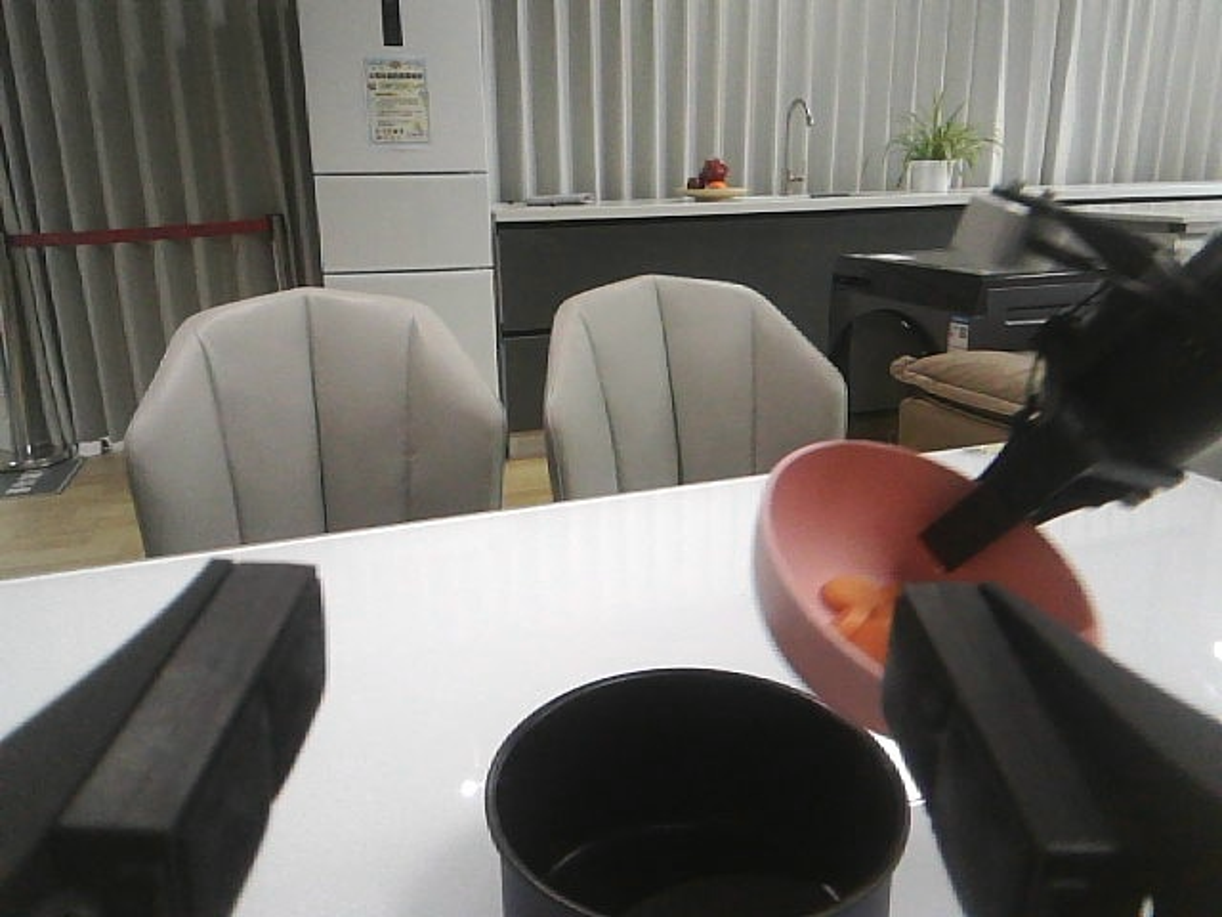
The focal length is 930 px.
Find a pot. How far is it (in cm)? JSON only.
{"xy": [663, 791], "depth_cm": 46.6}
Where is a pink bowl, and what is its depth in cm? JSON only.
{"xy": [850, 505], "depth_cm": 39.4}
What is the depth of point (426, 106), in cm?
302.8
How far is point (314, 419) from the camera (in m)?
1.323
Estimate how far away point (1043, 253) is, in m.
0.337
